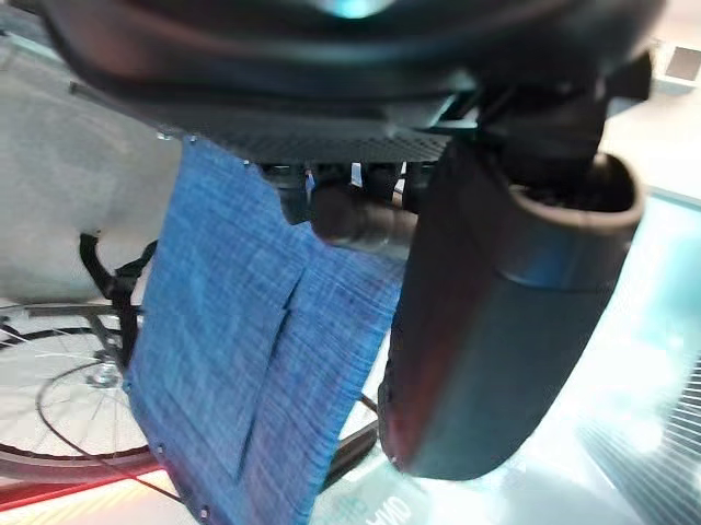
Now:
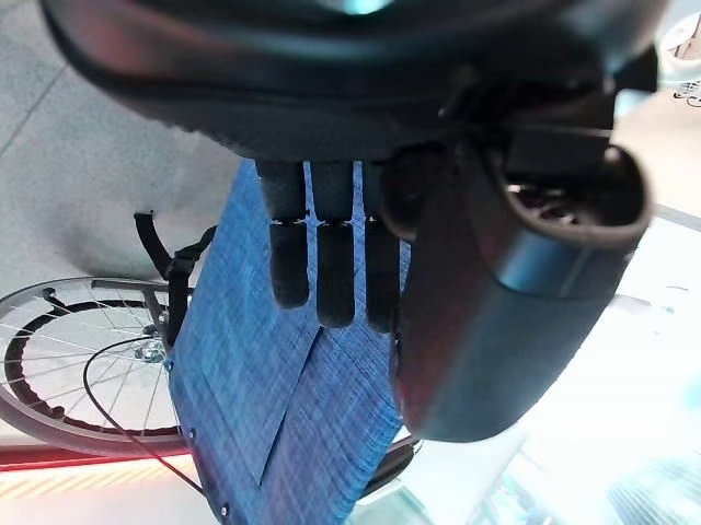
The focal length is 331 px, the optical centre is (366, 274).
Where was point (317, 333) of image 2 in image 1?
[278, 330]
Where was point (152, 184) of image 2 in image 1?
[81, 205]
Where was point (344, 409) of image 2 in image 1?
[309, 391]
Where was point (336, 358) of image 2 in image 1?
[297, 349]
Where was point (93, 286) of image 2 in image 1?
[31, 317]
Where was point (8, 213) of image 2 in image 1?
out of view
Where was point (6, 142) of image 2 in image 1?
out of view
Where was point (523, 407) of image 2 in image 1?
on the gripper
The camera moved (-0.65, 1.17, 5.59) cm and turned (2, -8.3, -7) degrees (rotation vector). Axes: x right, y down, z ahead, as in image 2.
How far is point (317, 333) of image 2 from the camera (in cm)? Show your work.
Match in image 1: (278, 330)
Lens distortion: small
Without the rotation = (278, 330) rotated by (-2, 8.3, 7) degrees = (321, 332)
Shift in x = 321 - 317 = 4 px, too small to triangulate
Estimated depth ~ 38.2 cm
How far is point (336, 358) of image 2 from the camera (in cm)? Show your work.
Match in image 1: (297, 349)
Lens distortion: small
Without the rotation = (297, 349) rotated by (-2, 8.3, 7) degrees = (336, 354)
Shift in y = 354 - 358 = -4 px, too small to triangulate
Estimated depth ~ 35.4 cm
